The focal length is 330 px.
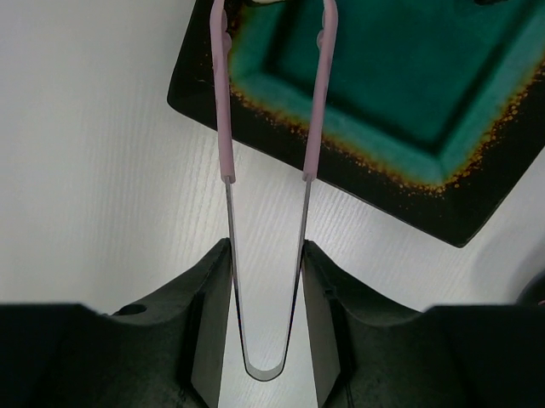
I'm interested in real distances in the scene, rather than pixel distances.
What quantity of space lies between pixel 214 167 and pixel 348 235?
0.352ft

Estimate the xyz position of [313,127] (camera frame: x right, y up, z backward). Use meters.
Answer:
(0.024, 0.047, -0.198)

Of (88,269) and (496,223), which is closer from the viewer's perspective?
(496,223)

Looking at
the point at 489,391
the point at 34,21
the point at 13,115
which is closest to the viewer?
the point at 489,391

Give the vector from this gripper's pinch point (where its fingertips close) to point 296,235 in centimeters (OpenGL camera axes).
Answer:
(1.9, -0.1, -9.4)

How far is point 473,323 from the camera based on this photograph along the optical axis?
0.108ft

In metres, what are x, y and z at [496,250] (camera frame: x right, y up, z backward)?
(0.158, -0.031, -0.232)

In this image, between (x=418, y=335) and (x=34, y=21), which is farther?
(x=34, y=21)

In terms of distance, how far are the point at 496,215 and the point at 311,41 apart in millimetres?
168

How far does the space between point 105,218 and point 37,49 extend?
0.400 feet

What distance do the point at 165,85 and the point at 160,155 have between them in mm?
48

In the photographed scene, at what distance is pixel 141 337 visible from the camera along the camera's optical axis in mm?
45

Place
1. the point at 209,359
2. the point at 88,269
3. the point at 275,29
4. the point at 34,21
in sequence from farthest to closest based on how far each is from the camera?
1. the point at 88,269
2. the point at 34,21
3. the point at 275,29
4. the point at 209,359

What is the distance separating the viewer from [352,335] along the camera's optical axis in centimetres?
6.0

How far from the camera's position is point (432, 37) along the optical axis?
0.185 metres

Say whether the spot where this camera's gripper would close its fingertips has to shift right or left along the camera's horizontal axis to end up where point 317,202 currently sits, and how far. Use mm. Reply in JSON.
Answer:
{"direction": "right", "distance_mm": 32}

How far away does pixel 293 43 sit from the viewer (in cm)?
19.2

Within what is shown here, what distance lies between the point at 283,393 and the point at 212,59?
27.7cm

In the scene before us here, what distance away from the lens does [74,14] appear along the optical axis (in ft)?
0.679

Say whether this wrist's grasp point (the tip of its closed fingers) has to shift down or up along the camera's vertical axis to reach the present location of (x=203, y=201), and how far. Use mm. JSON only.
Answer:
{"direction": "up", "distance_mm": 24}

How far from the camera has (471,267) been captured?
0.782 ft

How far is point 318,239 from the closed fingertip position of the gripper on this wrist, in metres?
0.100

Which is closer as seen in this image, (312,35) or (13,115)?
(312,35)

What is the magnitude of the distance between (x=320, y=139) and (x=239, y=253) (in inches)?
4.21

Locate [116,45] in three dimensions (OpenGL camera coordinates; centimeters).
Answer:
(-10.1, 10.4, -21.1)

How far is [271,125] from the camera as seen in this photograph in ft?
0.651

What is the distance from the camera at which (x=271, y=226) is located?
0.243 metres
